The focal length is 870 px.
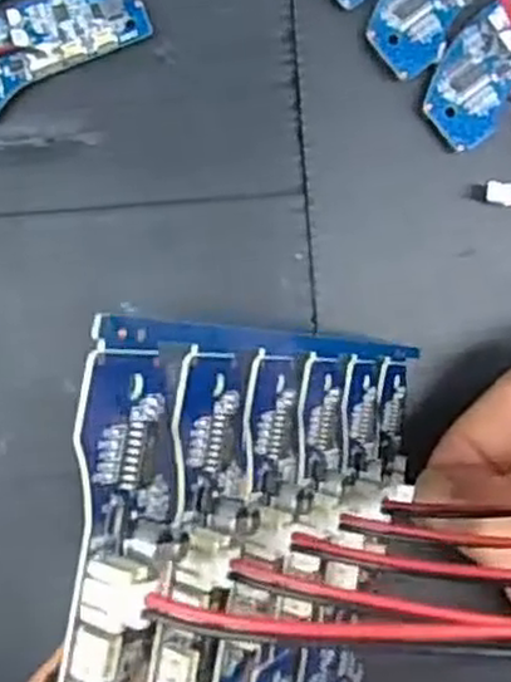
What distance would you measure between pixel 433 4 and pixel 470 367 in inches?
4.15

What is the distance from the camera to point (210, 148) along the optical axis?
0.829 ft

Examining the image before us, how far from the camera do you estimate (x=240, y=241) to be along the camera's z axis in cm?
25.5

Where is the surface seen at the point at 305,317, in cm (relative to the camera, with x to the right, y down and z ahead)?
(1.4, -0.7, 25.5)

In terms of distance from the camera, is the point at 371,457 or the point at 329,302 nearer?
the point at 371,457

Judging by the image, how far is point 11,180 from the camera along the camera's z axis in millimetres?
247

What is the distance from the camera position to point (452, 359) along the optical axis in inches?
10.39

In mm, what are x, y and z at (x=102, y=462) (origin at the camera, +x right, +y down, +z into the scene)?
(-21, 16, 120)

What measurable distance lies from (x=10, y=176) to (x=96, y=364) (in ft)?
0.494

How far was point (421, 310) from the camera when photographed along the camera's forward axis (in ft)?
0.862

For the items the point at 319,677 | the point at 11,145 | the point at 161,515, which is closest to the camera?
the point at 161,515

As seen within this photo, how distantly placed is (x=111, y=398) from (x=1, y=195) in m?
0.147

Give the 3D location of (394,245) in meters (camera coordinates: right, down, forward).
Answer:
(0.041, -0.029, 0.261)

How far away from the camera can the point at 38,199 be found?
0.248 m

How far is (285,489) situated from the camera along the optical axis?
17.7 centimetres

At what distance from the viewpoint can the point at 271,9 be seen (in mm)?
248

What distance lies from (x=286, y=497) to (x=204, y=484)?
0.100 ft

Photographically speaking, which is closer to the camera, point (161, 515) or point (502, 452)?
point (161, 515)

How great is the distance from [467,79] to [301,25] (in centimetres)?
5.0

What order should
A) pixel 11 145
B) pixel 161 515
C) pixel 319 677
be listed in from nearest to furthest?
pixel 161 515, pixel 319 677, pixel 11 145

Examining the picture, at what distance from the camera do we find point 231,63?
0.817 feet
